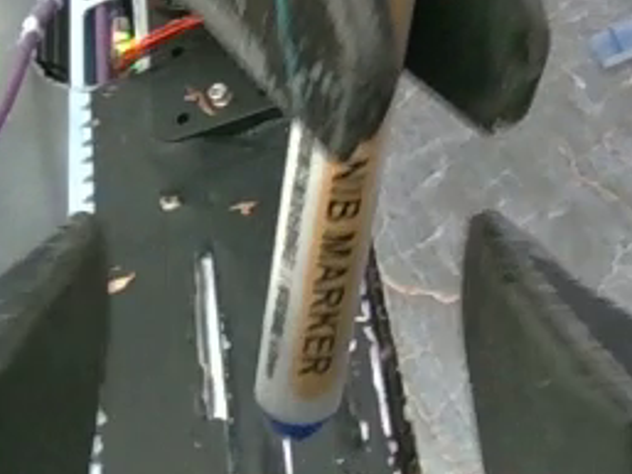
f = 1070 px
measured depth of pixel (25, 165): 0.503 meters
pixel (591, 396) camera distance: 0.088 meters
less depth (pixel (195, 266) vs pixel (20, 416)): pixel (20, 416)
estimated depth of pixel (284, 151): 0.455 meters
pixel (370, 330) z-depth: 0.405 meters
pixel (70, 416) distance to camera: 0.124 meters
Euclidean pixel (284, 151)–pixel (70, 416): 0.336 meters
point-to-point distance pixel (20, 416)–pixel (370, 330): 0.307 meters
